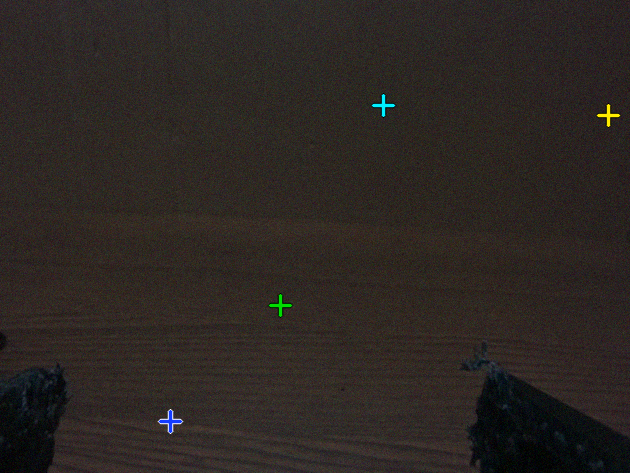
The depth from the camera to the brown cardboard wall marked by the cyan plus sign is 571 mm.
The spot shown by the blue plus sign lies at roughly 296 mm from the camera.
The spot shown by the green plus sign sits 434 mm from the camera.
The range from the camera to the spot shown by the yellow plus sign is 584 mm.
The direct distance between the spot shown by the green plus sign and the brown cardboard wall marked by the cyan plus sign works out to 306 mm.
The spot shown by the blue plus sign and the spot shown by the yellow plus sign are 631 mm apart.
